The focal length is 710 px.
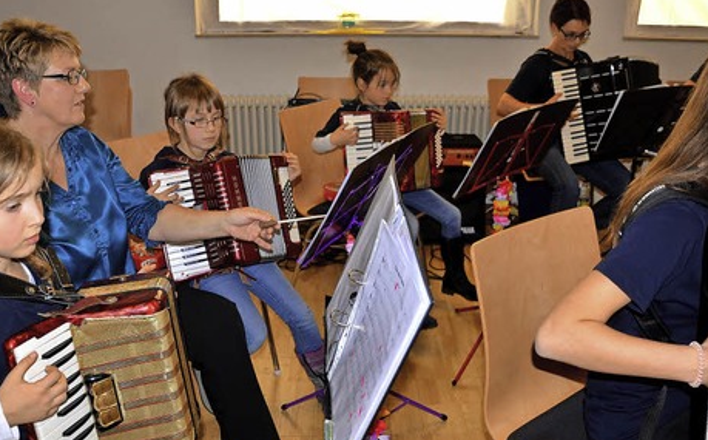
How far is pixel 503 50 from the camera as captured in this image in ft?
17.6

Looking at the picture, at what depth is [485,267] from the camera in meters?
1.66

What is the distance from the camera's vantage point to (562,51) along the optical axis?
3.91 m

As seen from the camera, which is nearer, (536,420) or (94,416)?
(94,416)

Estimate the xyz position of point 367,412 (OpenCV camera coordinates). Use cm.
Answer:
(2, 31, 114)

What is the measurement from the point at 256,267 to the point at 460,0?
3.30 meters

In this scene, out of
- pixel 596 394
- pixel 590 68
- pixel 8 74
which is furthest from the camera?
pixel 590 68

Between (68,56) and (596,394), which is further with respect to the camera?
(68,56)

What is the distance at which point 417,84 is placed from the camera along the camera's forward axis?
540 centimetres

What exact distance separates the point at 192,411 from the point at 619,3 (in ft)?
16.0

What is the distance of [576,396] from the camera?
1.86 meters

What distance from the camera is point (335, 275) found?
408cm

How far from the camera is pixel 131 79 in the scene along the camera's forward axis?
5308 millimetres

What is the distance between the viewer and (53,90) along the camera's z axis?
196cm

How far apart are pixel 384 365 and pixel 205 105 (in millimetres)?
1718

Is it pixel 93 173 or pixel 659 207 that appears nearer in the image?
pixel 659 207

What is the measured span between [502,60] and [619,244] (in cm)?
427

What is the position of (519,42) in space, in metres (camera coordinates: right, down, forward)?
(1.25, -1.34, 5.36)

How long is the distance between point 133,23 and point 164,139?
2.49m

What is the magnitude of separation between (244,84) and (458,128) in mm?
1665

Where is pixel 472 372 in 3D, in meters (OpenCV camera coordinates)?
(0.52, 0.67, 3.08)

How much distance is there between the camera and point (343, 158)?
3.66m

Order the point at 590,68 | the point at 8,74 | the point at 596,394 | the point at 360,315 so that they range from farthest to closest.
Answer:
1. the point at 590,68
2. the point at 8,74
3. the point at 596,394
4. the point at 360,315
